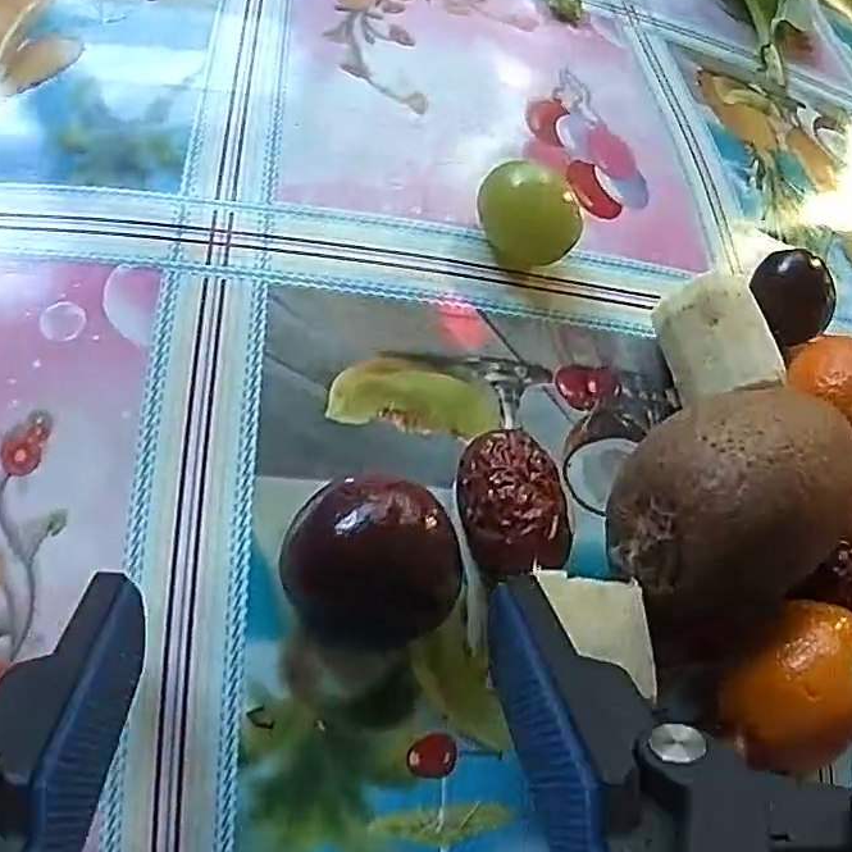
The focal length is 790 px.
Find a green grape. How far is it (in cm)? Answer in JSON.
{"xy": [527, 210], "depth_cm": 17.2}
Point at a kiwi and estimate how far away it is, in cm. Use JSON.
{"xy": [733, 500], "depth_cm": 12.0}
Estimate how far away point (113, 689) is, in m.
0.10
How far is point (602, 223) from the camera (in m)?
0.20
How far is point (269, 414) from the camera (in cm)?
15.5
